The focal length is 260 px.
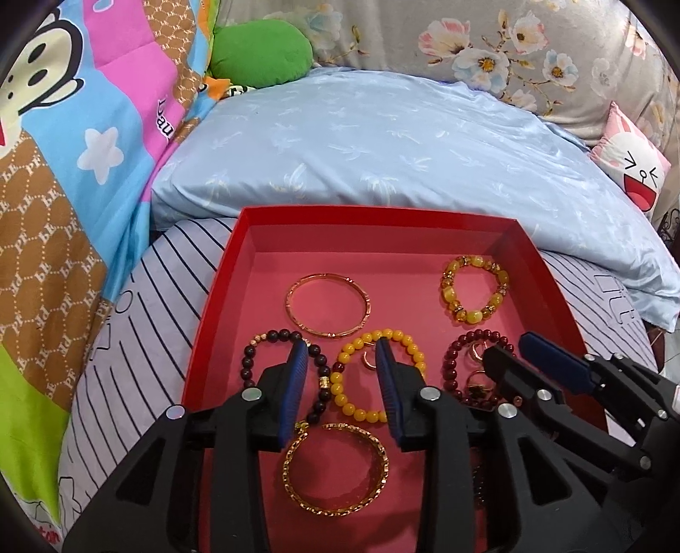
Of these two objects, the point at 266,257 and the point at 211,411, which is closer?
the point at 211,411

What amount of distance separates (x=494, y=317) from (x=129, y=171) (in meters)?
0.390

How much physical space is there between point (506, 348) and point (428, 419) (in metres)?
0.137

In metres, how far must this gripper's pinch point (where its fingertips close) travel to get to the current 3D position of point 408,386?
0.053

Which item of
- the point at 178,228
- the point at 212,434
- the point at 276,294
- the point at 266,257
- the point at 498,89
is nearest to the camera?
the point at 212,434

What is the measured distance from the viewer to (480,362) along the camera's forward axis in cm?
16.1

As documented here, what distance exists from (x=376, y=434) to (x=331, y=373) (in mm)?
47

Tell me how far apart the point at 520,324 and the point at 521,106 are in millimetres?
1038

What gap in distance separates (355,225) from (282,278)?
0.234 ft

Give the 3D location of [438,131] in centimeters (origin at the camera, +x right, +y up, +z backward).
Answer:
(16.3, 23.9, -36.2)

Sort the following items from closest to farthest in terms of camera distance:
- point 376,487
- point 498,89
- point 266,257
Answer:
point 376,487, point 266,257, point 498,89

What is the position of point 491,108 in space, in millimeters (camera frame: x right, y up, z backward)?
(483, 533, -600)

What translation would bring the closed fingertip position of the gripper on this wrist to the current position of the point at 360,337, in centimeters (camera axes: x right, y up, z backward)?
(1.4, -0.6, -4.0)

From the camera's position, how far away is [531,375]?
3.47 inches

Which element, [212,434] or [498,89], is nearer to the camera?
[212,434]

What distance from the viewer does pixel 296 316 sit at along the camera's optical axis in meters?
0.183

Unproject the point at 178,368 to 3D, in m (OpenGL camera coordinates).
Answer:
(-0.114, -0.065, -0.152)

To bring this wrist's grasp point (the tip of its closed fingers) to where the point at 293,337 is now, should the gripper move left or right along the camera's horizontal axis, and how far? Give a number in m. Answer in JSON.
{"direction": "left", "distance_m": 0.030}

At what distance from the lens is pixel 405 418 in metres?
0.070

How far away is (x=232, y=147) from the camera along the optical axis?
28.3cm

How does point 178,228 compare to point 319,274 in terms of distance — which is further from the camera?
point 178,228

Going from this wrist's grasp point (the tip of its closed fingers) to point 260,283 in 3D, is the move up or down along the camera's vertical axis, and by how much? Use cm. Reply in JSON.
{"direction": "up", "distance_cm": 2.9}

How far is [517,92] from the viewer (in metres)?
0.638

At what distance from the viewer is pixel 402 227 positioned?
8.03 inches

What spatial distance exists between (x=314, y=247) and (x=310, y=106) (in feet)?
1.148

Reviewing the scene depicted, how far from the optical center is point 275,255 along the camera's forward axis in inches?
8.54

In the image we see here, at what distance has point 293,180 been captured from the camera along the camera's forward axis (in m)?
0.235
